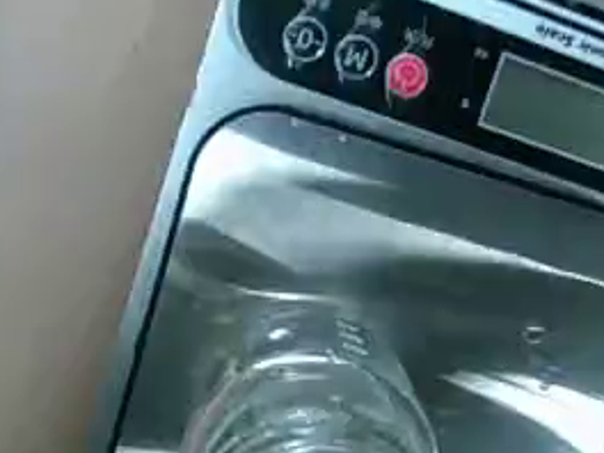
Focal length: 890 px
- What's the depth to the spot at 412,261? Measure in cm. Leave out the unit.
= 23.9
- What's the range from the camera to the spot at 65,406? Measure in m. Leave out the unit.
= 0.267
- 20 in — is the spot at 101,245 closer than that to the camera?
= yes
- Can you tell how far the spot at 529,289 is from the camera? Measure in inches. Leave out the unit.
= 9.5
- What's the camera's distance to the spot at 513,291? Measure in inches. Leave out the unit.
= 9.5
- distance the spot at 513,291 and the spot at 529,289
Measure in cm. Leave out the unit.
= 0.5
